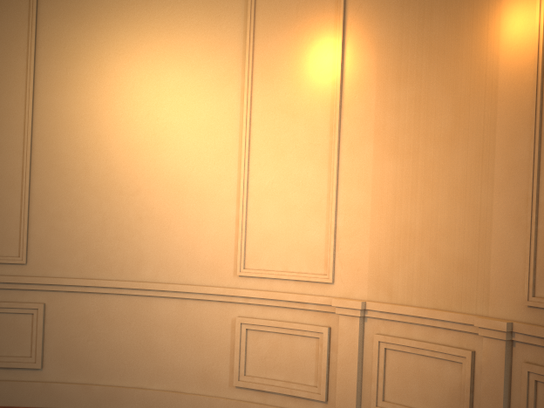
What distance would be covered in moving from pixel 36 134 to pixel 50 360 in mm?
1545

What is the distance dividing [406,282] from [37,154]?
2724 millimetres

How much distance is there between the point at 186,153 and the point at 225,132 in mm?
318

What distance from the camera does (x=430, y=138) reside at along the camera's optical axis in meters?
4.16

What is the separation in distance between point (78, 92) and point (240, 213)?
1.44 metres

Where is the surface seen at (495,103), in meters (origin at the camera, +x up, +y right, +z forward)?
(0.50, 1.11, 3.81)

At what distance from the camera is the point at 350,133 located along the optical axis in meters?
4.57

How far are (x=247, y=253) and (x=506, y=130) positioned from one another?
1.92 meters

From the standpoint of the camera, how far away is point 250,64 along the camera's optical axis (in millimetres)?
5001

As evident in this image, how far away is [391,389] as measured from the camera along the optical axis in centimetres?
427

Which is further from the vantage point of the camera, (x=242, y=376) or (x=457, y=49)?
(x=242, y=376)

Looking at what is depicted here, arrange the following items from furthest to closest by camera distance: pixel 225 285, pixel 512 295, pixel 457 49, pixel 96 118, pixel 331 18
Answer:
pixel 96 118, pixel 225 285, pixel 331 18, pixel 457 49, pixel 512 295

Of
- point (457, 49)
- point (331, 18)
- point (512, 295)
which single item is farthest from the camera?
point (331, 18)

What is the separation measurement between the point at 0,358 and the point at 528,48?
394 centimetres

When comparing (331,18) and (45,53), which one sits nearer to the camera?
(331,18)

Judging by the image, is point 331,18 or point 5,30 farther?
point 5,30

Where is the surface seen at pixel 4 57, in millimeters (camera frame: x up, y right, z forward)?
(998, -1816, 5422)

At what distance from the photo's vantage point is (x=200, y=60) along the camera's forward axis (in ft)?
17.0

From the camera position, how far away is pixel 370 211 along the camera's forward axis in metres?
4.44

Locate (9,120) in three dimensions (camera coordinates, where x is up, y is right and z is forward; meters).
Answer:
(0.56, -1.79, 5.41)

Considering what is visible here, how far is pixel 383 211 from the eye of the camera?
4.38 metres

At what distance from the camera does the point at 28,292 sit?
5.37 metres

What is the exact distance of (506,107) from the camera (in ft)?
12.3
